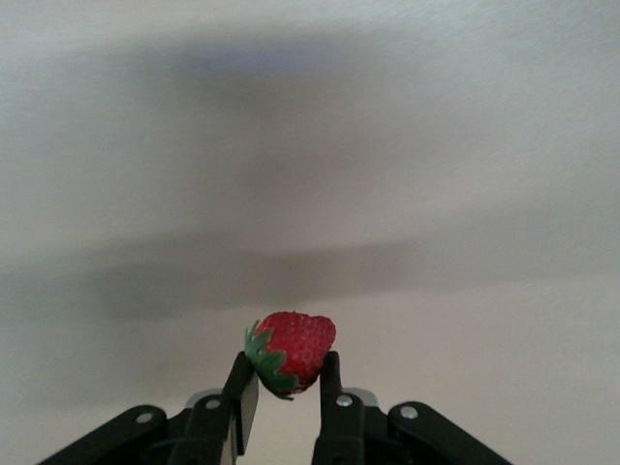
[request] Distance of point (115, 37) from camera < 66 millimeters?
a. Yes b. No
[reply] b
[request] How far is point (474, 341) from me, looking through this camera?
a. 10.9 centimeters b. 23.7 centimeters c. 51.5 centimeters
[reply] b
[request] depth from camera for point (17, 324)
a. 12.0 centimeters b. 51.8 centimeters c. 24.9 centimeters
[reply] c
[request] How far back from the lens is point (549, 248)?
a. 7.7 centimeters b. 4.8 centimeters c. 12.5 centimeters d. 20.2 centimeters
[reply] d
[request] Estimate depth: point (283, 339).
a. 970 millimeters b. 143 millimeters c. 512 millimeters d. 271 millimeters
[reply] b
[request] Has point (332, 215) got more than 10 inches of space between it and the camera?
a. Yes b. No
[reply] b
